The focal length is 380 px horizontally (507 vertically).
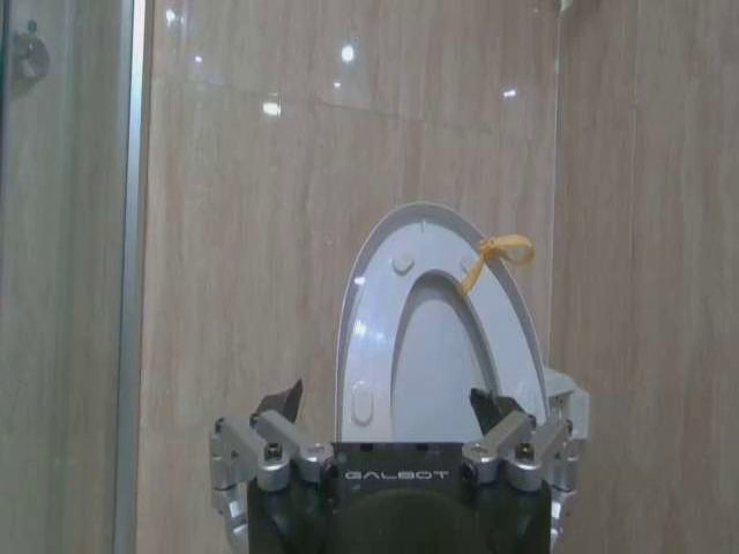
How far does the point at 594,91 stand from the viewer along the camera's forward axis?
991 millimetres

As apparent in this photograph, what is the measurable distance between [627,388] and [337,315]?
2.300 feet

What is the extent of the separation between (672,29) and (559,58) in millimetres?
342

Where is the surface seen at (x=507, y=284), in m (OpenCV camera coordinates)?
(0.261, 0.003, 0.728)

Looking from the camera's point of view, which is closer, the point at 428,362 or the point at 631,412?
the point at 428,362

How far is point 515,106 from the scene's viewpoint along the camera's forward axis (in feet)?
3.555

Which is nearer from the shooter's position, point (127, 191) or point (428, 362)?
point (428, 362)

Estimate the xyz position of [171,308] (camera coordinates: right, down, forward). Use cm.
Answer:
(-47.1, 4.6, 87.9)

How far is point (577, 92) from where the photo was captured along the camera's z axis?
104.4cm

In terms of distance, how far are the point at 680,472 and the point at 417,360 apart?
56.1 centimetres

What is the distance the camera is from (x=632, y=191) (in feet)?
2.870

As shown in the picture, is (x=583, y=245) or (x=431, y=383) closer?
(x=431, y=383)

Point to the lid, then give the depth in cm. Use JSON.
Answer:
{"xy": [445, 345], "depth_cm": 72.2}

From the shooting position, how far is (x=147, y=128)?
843 millimetres

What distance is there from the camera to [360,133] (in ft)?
3.192

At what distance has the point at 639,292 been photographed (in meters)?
0.848

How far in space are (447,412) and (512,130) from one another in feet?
2.259

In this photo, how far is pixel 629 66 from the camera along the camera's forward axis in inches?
35.11
